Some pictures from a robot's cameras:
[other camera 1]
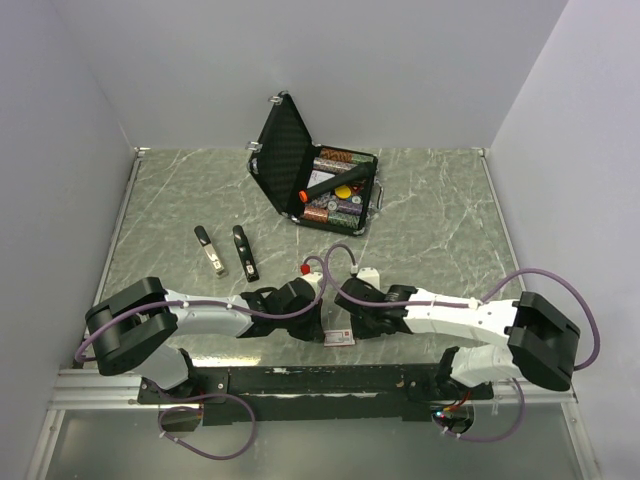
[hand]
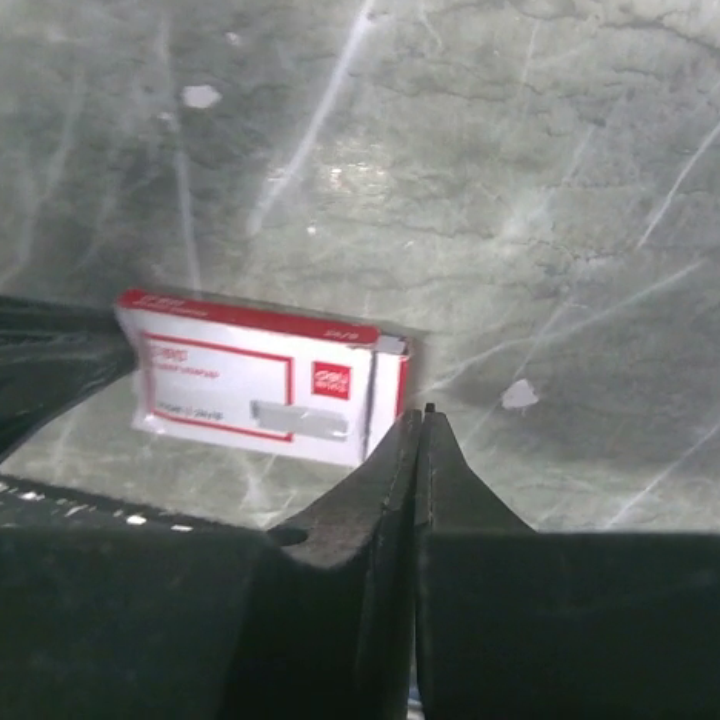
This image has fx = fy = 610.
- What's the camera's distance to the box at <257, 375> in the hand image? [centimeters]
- 15.9 centimeters.
